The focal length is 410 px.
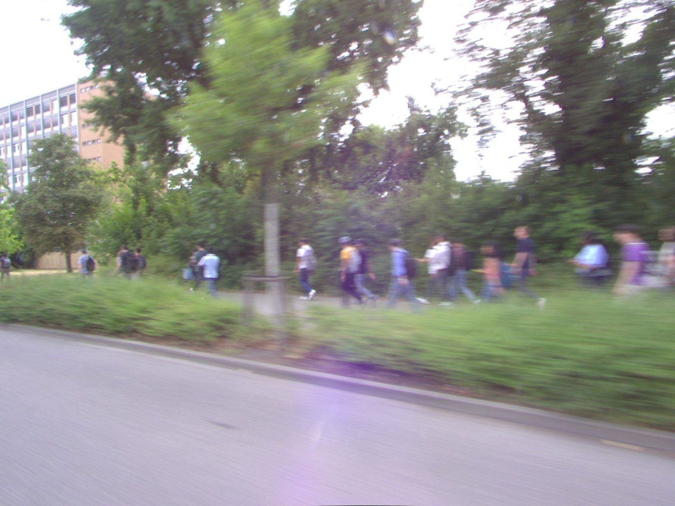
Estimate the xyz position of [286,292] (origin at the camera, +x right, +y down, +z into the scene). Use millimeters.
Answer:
(-824, 615, 6862)

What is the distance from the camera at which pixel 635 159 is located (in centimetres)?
1143

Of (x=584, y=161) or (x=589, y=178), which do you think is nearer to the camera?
(x=589, y=178)

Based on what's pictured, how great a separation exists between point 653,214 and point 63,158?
132 feet

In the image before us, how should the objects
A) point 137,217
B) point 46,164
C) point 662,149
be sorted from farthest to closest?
point 46,164, point 137,217, point 662,149

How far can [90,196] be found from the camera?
115 feet

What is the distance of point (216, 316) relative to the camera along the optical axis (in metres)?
7.08

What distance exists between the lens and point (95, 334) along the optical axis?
26.4ft

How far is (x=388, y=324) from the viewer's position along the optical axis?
5173 millimetres

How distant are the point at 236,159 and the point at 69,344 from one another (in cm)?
468

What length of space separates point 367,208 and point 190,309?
8504 millimetres

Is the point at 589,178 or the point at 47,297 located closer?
the point at 47,297

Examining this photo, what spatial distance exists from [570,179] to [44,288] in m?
12.7

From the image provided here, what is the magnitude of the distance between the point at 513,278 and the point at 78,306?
27.1ft

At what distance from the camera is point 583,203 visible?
10.4 metres

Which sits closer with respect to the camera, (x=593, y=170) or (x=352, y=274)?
(x=352, y=274)

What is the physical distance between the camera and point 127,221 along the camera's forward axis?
2560cm

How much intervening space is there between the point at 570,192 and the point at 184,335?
31.8 feet

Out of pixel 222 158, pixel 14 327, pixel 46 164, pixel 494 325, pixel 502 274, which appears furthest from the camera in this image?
pixel 46 164

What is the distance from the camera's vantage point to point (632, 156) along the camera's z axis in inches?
443

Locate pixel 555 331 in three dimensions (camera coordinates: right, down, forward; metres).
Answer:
(2.18, 0.76, 4.00)

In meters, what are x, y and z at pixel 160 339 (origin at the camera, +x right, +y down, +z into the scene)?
(-3.04, 1.43, 7.34)

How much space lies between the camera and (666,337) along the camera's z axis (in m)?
3.27
